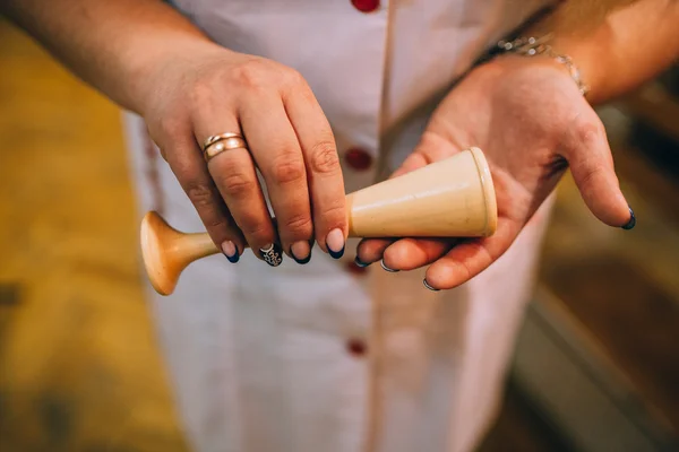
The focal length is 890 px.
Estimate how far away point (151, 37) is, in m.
0.452
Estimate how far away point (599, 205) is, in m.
0.420
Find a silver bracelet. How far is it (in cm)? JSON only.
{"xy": [547, 51], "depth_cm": 49.5}
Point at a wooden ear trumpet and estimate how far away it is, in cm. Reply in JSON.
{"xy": [366, 213], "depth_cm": 44.2}
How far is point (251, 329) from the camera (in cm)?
61.6
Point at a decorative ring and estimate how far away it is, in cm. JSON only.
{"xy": [222, 145], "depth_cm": 38.9}
